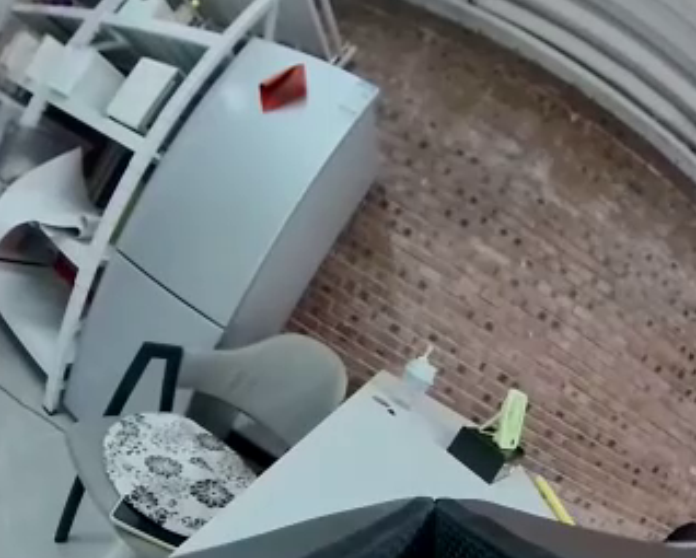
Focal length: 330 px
Depth estimate for pixel [515, 392], please. (Unit: inches) Leave out the unit.
Answer:
30.3
How far from pixel [143, 252] is pixel [515, 392], in inches? Leave out the unit.
Answer:
47.7
what depth is pixel [602, 180] at
(Unit: inches) Leave out the unit.
Answer:
54.1
